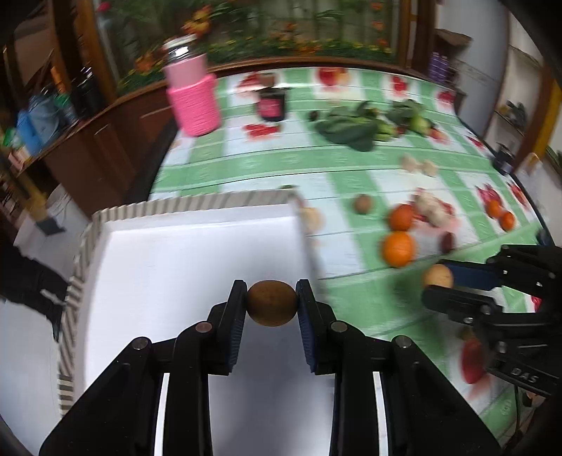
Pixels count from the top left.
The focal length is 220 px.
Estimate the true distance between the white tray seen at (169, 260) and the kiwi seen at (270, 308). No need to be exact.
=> Approximately 5 inches.
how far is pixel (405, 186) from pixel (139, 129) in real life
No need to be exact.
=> Approximately 52 inches.
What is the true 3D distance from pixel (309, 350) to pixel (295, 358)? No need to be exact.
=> Approximately 3 inches.
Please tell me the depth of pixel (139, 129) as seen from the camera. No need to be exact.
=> Approximately 40 inches.
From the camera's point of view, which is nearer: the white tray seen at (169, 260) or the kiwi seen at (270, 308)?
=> The kiwi.
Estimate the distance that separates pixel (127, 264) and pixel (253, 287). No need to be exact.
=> Approximately 6 inches.
